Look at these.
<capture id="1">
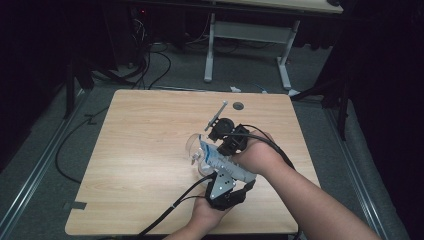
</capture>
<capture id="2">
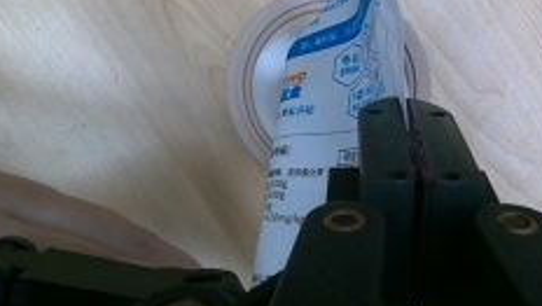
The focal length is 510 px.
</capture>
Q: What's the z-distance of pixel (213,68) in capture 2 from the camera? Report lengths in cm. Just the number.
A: 28.8
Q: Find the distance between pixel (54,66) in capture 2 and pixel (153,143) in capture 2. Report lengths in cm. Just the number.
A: 6.6
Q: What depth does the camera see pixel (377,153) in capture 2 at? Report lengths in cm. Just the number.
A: 8.8
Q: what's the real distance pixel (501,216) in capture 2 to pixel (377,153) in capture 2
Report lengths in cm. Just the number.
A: 2.4
